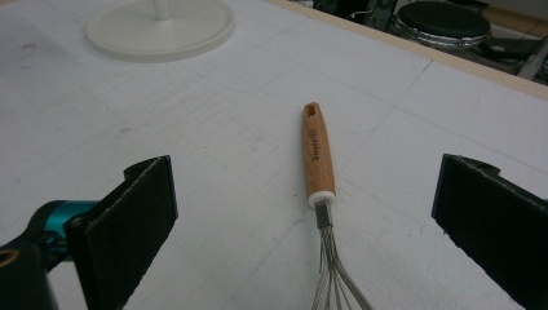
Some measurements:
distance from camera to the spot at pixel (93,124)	27.1 cm.
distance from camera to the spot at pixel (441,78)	34.1 cm.
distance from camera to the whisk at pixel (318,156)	22.6 cm.
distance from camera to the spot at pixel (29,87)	31.1 cm.
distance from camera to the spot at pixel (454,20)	98.0 cm.
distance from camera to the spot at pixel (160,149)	25.1 cm.
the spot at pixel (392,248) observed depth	19.4 cm.
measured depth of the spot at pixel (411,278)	18.0 cm.
